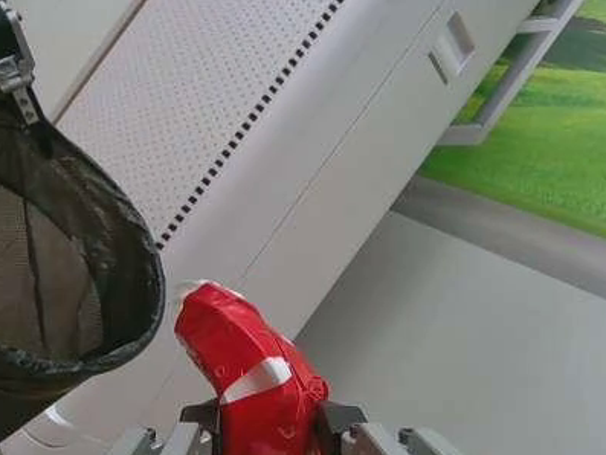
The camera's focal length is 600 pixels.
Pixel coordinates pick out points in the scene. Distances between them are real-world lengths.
Query: Tell me the distance between the spot at (353, 374) and the spot at (422, 275).
Result: 8.5 in
Query: What distance is there between the spot at (241, 72) and the spot at (535, 373)?
Result: 23.6 in
Query: Tell me the distance between the camera and the spot at (444, 240).
Result: 43.3 in
Query: I'd like the distance from the camera to the spot at (422, 275).
Result: 42.8 in
Query: Give the depth of the spot at (353, 374) relative to the camera.
Result: 41.6 in
Query: At what distance from the camera does the spot at (535, 373) appear?
Result: 35.2 in
Query: If I'm looking through this camera, how far away is the spot at (316, 280)?
Result: 34.7 in
